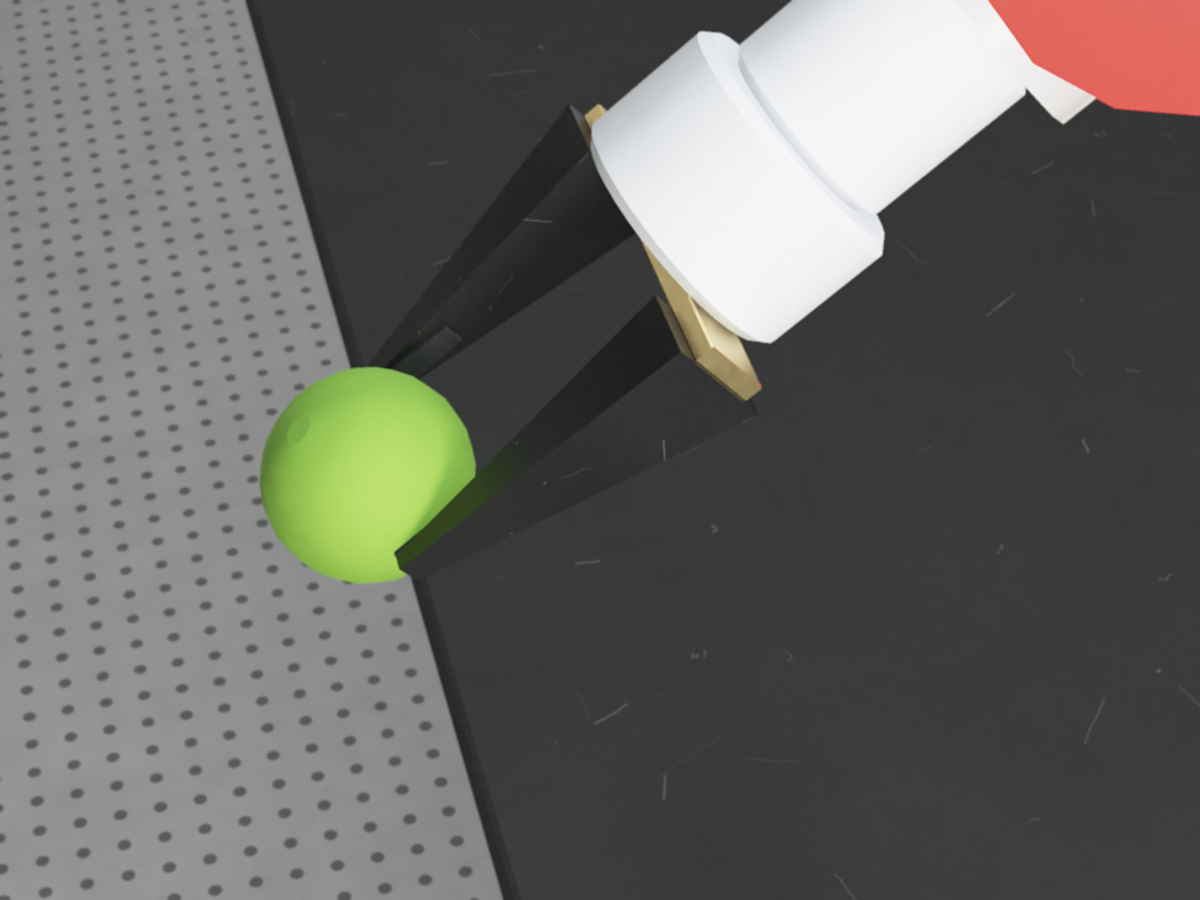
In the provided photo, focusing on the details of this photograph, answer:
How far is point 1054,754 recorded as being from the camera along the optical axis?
80.4 cm

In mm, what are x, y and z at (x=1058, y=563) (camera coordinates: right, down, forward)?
(180, 44, 880)

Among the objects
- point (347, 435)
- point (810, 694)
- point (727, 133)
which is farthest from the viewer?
point (810, 694)

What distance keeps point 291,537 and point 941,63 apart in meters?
0.214

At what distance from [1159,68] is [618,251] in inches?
20.64

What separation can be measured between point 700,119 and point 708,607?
336mm

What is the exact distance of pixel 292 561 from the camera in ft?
5.790

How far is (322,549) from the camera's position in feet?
1.992

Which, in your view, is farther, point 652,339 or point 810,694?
point 810,694

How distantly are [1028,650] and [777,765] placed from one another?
11.3 cm

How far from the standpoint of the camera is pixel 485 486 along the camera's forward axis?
1.931 ft

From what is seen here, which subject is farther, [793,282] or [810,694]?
[810,694]

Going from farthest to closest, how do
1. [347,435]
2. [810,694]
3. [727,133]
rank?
[810,694] > [347,435] > [727,133]

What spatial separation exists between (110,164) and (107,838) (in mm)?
862

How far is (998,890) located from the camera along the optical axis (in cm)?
75.7

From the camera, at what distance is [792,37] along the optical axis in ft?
1.845

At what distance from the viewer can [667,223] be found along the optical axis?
1.841 feet

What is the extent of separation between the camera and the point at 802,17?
564 mm

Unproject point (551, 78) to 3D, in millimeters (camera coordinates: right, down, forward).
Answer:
(-25, -192, 1163)

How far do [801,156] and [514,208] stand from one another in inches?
3.90

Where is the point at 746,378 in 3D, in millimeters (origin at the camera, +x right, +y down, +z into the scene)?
(37, -18, 565)

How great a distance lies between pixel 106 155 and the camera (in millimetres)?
2214

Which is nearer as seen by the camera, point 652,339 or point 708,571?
point 652,339
